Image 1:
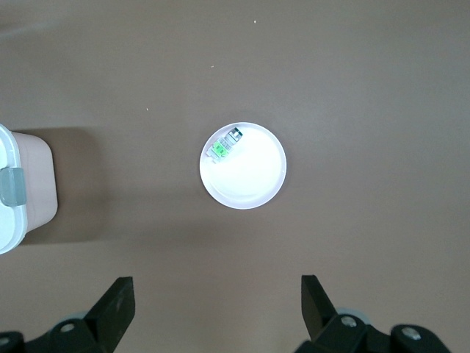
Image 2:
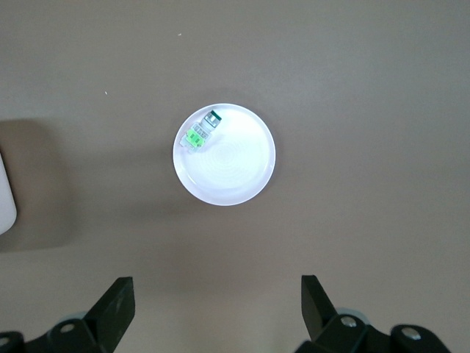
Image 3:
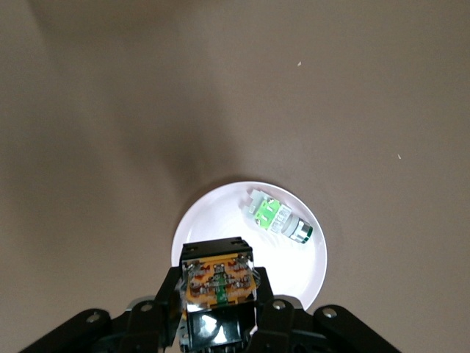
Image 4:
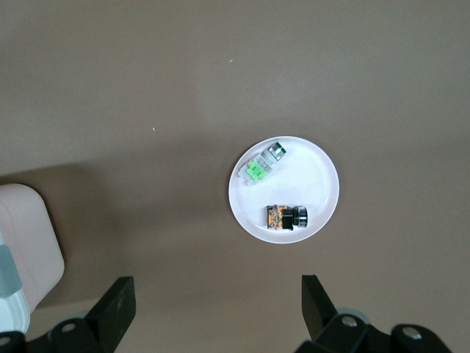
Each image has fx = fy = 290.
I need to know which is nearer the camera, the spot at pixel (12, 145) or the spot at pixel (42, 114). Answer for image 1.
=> spot at pixel (12, 145)
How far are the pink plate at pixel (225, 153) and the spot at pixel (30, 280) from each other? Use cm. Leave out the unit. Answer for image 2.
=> 49
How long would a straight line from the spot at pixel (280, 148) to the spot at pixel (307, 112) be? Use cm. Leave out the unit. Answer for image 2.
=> 8
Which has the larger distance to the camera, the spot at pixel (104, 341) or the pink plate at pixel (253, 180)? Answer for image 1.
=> pink plate at pixel (253, 180)
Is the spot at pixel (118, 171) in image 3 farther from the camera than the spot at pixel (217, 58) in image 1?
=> no
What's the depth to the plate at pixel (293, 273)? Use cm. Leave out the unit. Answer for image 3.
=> 35
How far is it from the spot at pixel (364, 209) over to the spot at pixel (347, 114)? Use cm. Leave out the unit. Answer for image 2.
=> 18
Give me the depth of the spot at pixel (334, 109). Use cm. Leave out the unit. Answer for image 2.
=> 50
